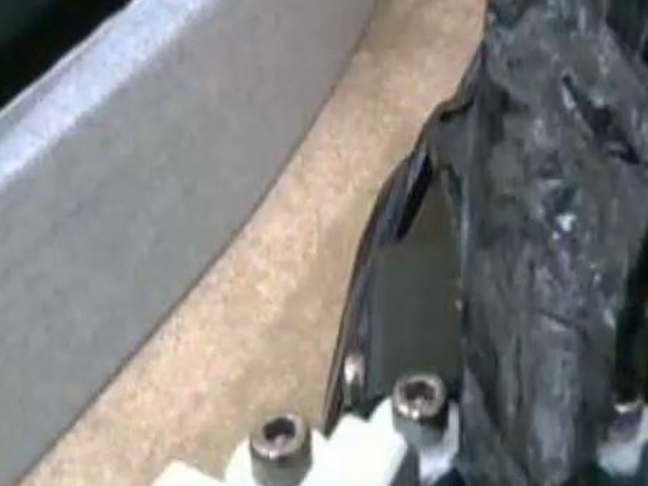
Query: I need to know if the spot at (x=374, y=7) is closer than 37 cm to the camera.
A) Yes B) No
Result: B) No
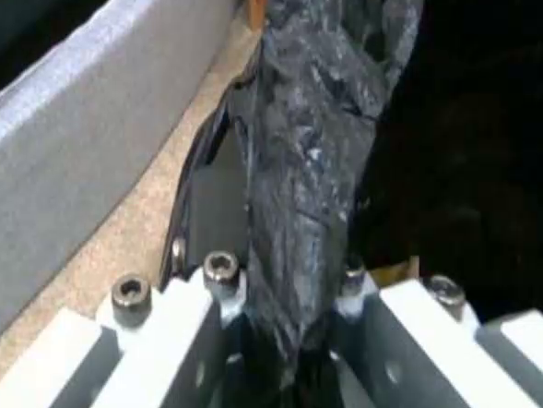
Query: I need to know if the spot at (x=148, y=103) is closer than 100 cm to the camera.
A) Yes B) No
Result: A) Yes
